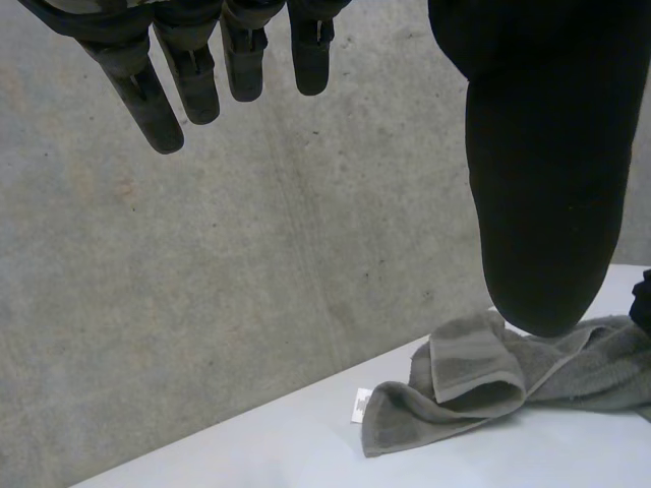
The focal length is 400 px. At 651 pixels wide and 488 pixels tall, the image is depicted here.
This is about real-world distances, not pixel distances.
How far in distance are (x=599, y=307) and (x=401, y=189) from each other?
438 mm

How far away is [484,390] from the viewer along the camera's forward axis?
536 millimetres

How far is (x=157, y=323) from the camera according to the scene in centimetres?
63.3

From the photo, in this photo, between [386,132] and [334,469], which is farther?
[386,132]

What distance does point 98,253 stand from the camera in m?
0.604

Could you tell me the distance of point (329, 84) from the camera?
0.711 m

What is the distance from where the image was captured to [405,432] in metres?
0.535

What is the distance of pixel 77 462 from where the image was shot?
0.603 meters

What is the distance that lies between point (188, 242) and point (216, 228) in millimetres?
49

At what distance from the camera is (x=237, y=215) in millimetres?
667

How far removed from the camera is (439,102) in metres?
0.782

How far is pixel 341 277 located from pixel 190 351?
11.22 inches

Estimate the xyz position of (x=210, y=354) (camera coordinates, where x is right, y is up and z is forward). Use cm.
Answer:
(-19.2, -17.7, 65.9)

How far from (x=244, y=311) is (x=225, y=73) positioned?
39.6cm

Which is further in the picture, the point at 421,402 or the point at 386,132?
the point at 386,132

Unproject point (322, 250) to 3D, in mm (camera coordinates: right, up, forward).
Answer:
(-6, -6, 716)

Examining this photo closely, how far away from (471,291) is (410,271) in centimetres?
14.9

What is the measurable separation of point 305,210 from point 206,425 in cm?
39.6

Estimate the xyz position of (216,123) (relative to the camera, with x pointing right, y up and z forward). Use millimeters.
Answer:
(-181, 203, 652)

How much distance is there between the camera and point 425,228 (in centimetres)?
78.0
